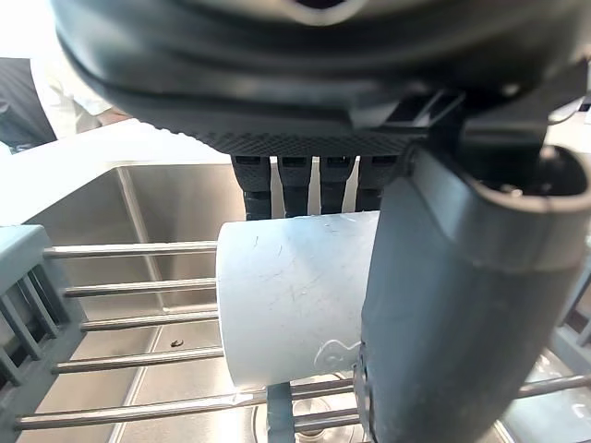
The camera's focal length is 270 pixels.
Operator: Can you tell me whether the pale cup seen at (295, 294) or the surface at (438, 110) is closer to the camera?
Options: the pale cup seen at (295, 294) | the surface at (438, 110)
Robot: the surface at (438, 110)
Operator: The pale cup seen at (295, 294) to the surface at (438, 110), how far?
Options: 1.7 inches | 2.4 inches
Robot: 2.4 inches
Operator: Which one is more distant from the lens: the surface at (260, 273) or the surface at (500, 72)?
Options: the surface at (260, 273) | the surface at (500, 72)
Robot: the surface at (260, 273)
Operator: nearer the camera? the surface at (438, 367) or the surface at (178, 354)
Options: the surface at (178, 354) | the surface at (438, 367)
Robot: the surface at (438, 367)
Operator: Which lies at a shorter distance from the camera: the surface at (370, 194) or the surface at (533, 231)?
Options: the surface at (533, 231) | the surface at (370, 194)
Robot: the surface at (533, 231)
